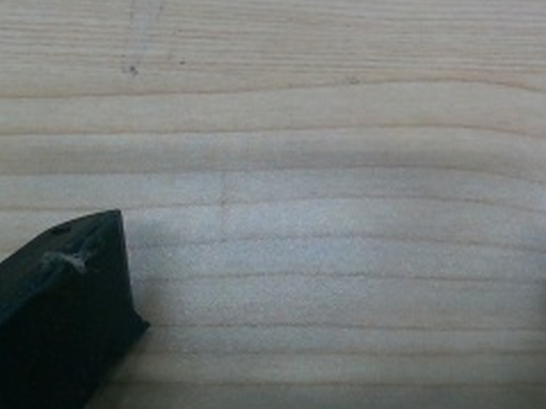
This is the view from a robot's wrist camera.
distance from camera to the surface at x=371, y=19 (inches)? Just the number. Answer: 5.3
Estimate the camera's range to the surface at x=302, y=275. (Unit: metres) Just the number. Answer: 0.103
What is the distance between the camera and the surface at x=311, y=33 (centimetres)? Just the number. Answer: 13.3
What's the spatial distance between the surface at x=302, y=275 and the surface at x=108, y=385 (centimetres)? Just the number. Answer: 4.3
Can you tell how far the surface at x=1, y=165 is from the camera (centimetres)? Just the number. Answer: 12.2
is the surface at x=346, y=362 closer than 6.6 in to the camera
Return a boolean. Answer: True
